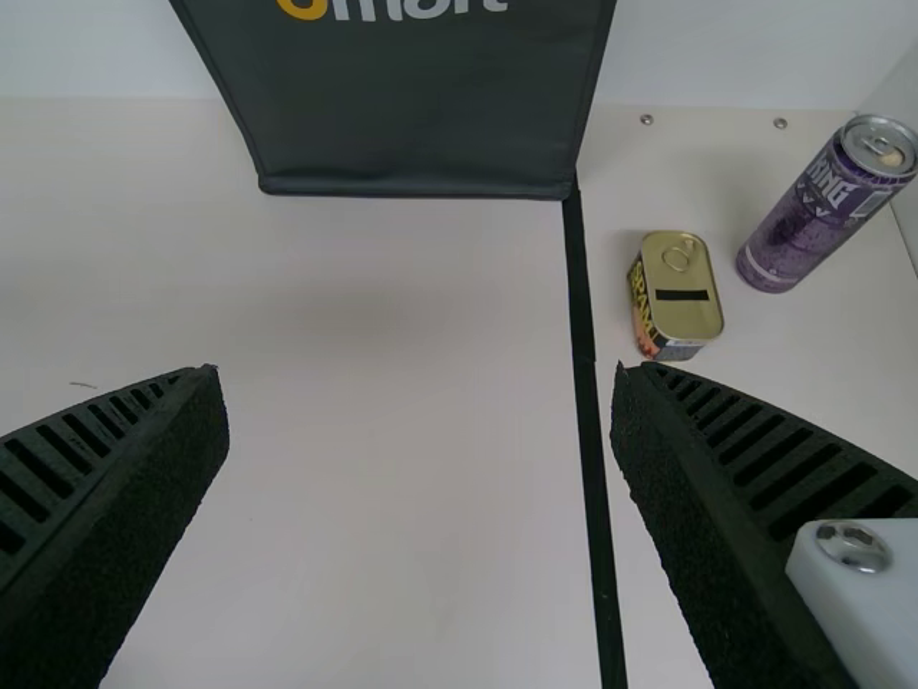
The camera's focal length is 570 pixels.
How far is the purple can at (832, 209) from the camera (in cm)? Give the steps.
True size ≈ 5.9 cm
Edge pixels: (800, 174), (855, 233)
Apparent size = √((855 - 800)² + (233 - 174)²) = 81 px
Distance = focal length · true size / apparent size = 570 · 5.9 / 81 = 41.5 cm
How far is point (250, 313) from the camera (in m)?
0.484
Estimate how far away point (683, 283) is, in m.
0.450
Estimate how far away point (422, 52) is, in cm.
39.8
